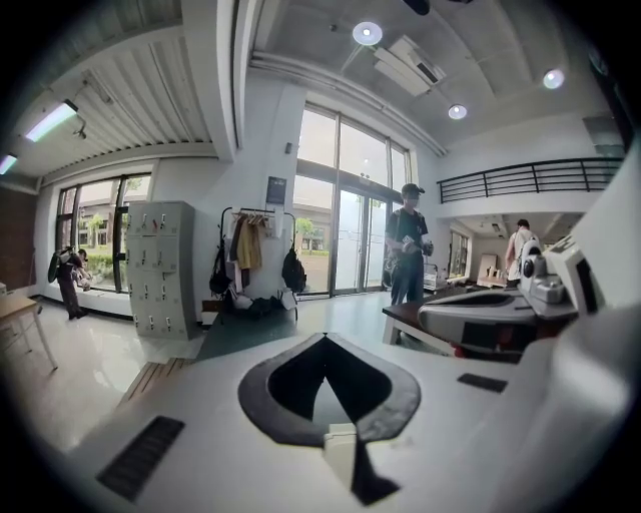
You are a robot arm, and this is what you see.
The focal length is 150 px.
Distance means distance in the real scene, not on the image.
**Question:** Distance of pixel (348, 118) relative to pixel (444, 205)? Tell me briefly.
**Answer:** It comes to 12.5 feet.

**Question:** Distance of pixel (411, 173) relative to pixel (369, 191)? Tell me briefly.
**Answer:** It comes to 6.0 feet.

**Question:** Distance of pixel (265, 206) relative to pixel (200, 200)? Tell me briefly.
**Answer:** It comes to 3.3 feet.

